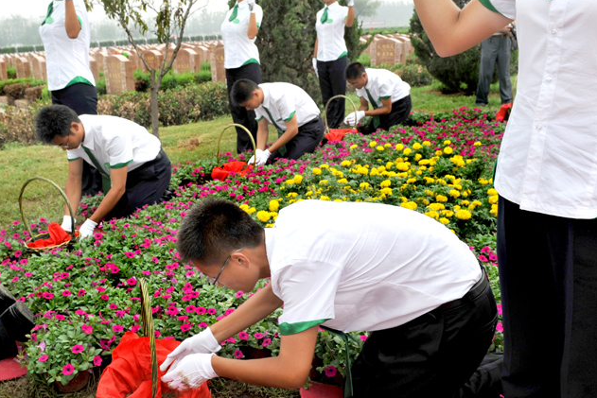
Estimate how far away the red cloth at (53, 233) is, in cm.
387.9
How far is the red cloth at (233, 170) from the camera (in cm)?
518.0
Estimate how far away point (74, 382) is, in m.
2.592
